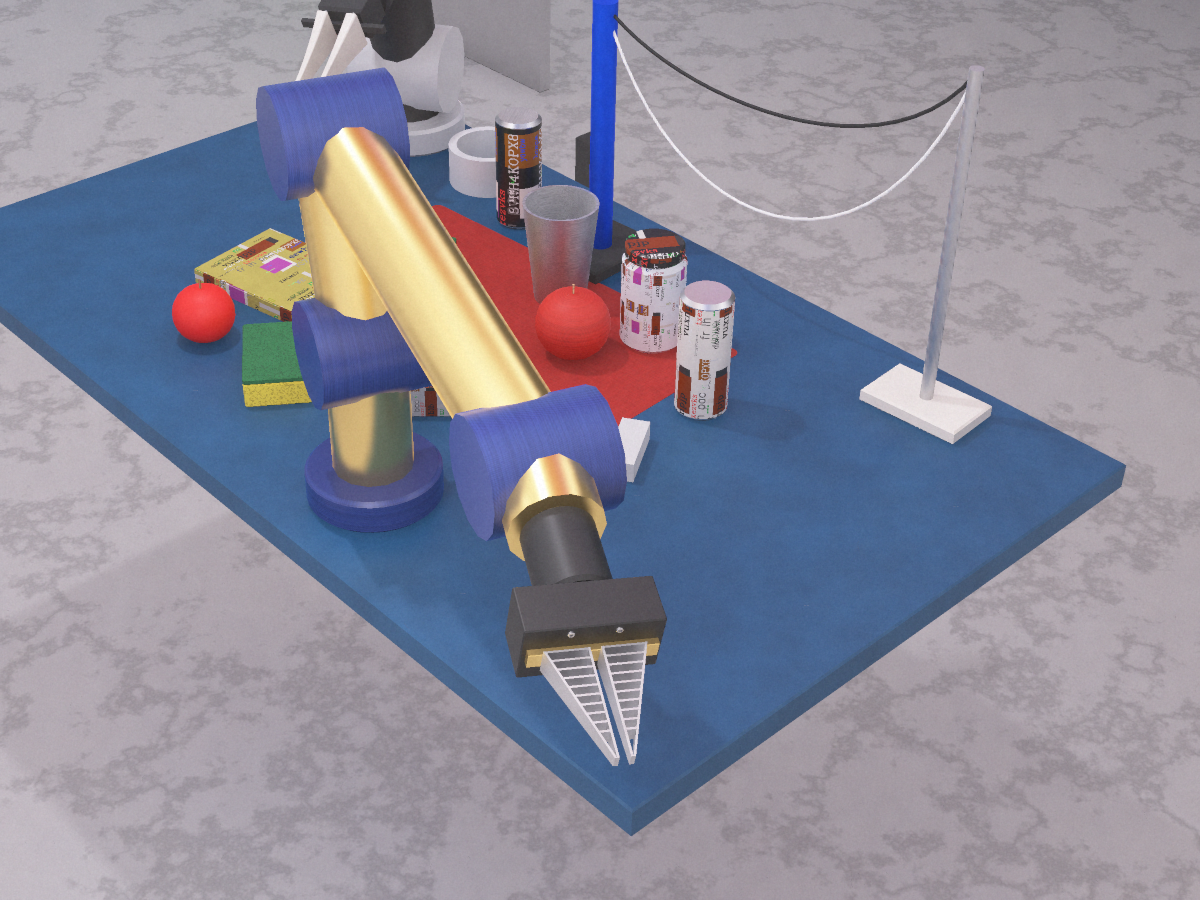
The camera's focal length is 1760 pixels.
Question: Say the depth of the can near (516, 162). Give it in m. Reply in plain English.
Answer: It's roughly 2.0 meters from the lens.

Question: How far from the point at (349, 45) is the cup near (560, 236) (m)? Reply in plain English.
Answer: I get 0.3 meters.

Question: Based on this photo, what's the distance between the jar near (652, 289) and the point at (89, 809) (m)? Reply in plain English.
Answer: Just about 1.1 meters.

